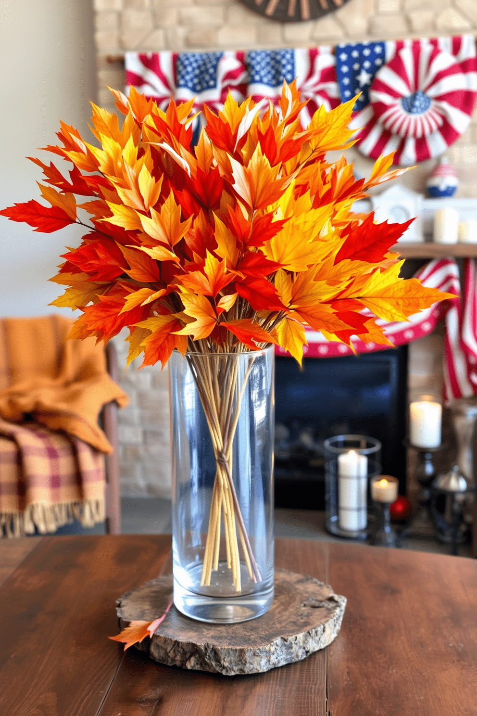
Estimate the distance between the camera and the rustic wood slab coaster at (244, 640). Roughly is fine. Answer: 113 cm.
Depth comparison between the glass candle holder at (349, 482) and the glass vase at (222, 484): which is farther? Answer: The glass candle holder.
Can you tell how far pixel (142, 53) is from the camera? Roughly is fine. Answer: 245 cm.
Tell me: pixel (395, 568) or pixel (430, 12), which is nearer the camera? Answer: Pixel (395, 568).
From this vantage point, how far off is pixel (474, 157)? Roughly is fine. Answer: 238 cm.
